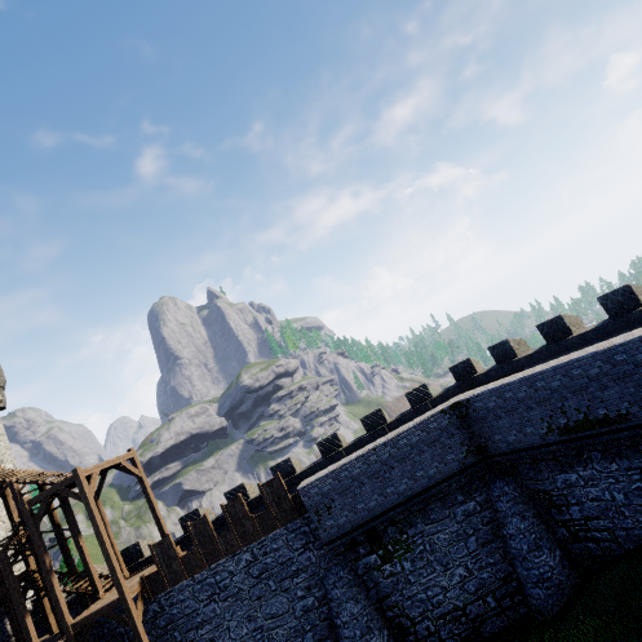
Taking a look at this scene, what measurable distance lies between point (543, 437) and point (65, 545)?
83.4ft

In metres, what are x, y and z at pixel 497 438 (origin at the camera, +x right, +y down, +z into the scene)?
(7.51, 4.80, 17.14)

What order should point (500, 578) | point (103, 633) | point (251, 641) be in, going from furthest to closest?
point (103, 633)
point (251, 641)
point (500, 578)

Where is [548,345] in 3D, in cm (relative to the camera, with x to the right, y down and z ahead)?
(1059, 103, 1838)

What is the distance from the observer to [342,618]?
1847cm

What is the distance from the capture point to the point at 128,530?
283 ft

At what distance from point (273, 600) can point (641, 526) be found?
1546 cm

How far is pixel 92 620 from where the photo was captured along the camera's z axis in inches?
805

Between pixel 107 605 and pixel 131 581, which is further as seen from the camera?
pixel 131 581

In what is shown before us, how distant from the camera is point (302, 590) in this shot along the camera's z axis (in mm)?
19769

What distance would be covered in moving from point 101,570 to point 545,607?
23.7 metres

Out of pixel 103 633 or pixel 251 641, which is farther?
pixel 103 633

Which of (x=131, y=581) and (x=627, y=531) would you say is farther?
(x=131, y=581)

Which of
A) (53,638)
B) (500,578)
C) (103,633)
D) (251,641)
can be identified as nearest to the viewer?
(500,578)

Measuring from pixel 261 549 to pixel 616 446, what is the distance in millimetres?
15628

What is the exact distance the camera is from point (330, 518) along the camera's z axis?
19230 millimetres

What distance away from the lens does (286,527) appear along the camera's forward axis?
65.9 ft

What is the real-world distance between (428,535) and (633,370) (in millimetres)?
11308

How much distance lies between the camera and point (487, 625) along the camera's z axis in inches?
712

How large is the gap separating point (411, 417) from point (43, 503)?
18.3 metres

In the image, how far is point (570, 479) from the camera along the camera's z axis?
15.8m

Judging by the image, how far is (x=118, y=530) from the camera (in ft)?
285

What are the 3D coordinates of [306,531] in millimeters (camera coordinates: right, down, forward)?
(-478, 9468, 19893)
